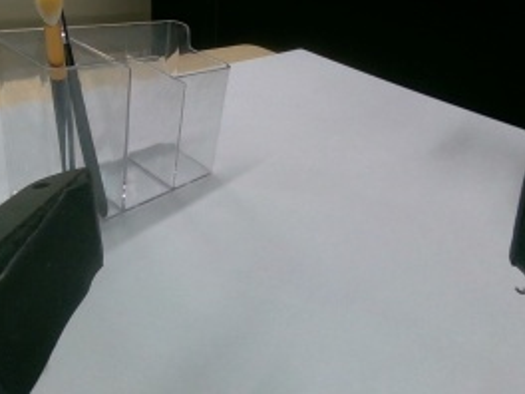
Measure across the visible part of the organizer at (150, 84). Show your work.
Actual size ≈ 13.2 cm
Opposite edges: (2, 126), (222, 113)
Size in the image = √((222 - 2)² + (126 - 113)²) = 220 px
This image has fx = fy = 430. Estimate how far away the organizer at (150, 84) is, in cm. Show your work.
Depth = focal length · actual size / size in the image = 430 · 13.2 / 220 = 25.8 cm
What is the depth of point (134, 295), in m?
0.22
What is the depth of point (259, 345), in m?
0.21
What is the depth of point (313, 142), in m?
0.41
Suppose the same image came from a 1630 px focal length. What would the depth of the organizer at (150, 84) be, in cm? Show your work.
Depth = focal length · actual size / size in the image = 1630 · 13.2 / 220 = 97.8 cm
